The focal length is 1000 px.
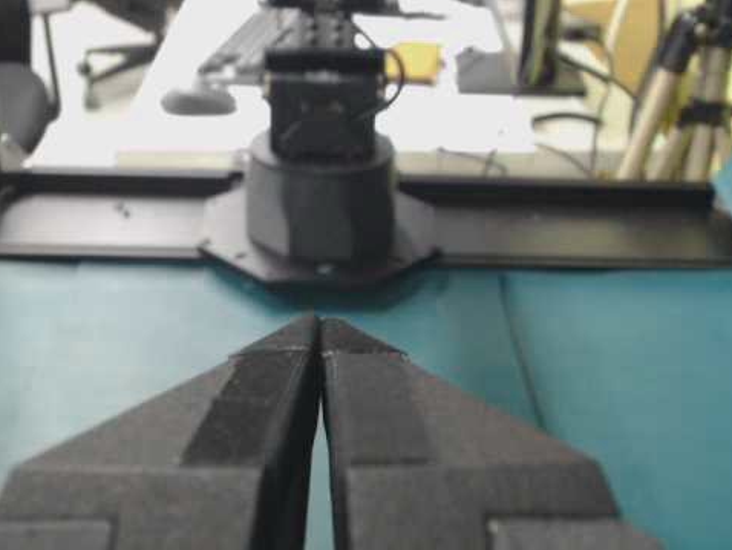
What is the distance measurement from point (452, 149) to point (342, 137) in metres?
0.407

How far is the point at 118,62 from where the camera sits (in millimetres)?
3272

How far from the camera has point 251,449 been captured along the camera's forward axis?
0.323 feet

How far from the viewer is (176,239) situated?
0.822 meters

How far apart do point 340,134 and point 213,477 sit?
2.117 ft

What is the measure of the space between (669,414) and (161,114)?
2.355 feet

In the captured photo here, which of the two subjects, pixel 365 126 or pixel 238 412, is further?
pixel 365 126

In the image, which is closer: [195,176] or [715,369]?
[715,369]

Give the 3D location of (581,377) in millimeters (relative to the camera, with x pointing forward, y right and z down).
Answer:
(679, 146, 70)

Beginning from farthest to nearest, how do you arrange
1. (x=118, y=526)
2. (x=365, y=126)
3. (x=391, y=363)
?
(x=365, y=126)
(x=391, y=363)
(x=118, y=526)

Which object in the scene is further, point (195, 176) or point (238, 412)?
point (195, 176)

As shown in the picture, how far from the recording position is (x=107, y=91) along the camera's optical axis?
120.99 inches

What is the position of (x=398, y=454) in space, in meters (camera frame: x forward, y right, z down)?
(0.093, 0.003, 0.017)

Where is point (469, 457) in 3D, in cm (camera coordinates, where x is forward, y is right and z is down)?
(9.4, 1.0, 1.7)

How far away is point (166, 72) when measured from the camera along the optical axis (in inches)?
49.89

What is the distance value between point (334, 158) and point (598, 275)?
0.239 m

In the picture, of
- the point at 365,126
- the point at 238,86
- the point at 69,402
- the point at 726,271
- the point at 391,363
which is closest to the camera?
the point at 391,363

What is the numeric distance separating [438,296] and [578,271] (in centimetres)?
12.6

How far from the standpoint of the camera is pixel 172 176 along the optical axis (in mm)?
897

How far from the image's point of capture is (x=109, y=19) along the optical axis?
3570 millimetres

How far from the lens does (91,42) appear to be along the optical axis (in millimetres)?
3331

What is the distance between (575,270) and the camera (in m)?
0.814

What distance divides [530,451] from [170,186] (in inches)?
32.75
